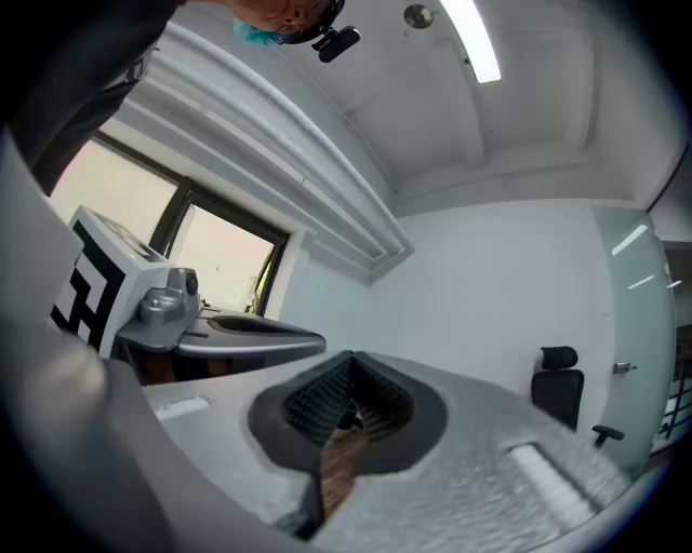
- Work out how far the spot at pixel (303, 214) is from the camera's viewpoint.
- 1.36m
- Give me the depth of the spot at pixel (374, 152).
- 1.96m
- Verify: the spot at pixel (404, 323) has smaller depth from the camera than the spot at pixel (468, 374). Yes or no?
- no
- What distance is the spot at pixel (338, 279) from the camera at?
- 1.64m
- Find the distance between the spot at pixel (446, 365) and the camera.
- 1.16m
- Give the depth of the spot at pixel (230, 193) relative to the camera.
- 1.07m
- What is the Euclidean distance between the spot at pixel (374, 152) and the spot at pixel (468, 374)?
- 2.73m
